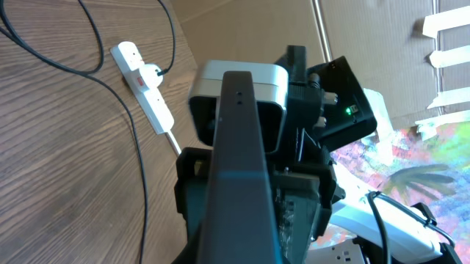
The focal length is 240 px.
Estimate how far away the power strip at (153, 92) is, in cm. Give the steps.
Physical size ≈ 20.4 cm
Edges: (124, 42), (172, 125)
Size in the image = sqrt((172 - 124)^2 + (125 - 42)^2) = 96 px
Depth = focal length * physical size / size in the image = 240 * 20.4 / 96 = 51.0 cm
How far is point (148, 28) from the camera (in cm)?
63.5
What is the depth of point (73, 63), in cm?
39.2
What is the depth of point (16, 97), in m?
0.302
